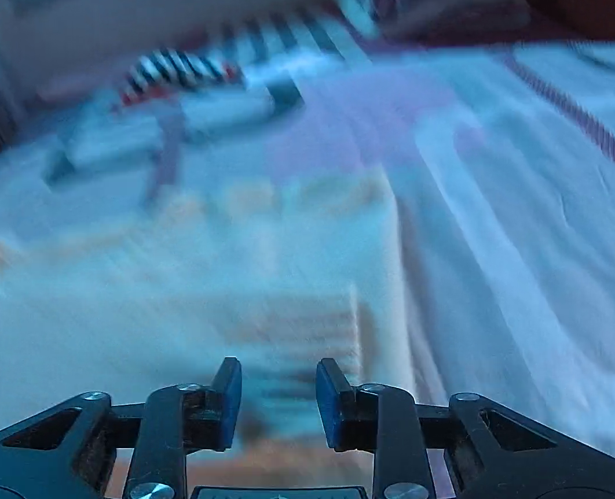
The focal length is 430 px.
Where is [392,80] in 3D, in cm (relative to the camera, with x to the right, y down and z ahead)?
(7.8, -15.2, 36.5)

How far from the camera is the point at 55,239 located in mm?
281

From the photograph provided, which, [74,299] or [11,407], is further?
[74,299]

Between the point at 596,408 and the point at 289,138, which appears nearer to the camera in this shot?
the point at 596,408

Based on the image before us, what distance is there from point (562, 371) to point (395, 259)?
0.313 ft

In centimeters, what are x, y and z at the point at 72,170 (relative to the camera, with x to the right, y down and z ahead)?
(-21.5, -7.5, 35.3)

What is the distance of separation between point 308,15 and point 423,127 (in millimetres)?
1477

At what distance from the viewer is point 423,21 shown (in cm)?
109.7

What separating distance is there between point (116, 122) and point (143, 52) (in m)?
1.403

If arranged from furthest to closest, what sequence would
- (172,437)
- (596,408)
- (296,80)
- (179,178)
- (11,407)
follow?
1. (296,80)
2. (179,178)
3. (11,407)
4. (596,408)
5. (172,437)

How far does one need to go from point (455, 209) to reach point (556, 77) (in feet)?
0.777

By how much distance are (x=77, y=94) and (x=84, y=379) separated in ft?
5.152

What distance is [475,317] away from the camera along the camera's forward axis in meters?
0.183

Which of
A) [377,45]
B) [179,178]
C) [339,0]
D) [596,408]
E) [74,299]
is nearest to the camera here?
[596,408]

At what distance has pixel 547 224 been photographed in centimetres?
21.6

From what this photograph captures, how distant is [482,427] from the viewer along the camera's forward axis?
0.073 meters

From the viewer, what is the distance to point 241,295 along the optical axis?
8.23 inches

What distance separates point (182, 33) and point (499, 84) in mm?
1685

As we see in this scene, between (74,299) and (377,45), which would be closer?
(74,299)

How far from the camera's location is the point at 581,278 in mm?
187

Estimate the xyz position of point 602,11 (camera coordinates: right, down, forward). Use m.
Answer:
(0.851, -0.680, 0.879)

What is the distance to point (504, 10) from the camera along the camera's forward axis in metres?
1.053

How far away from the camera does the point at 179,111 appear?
394 mm
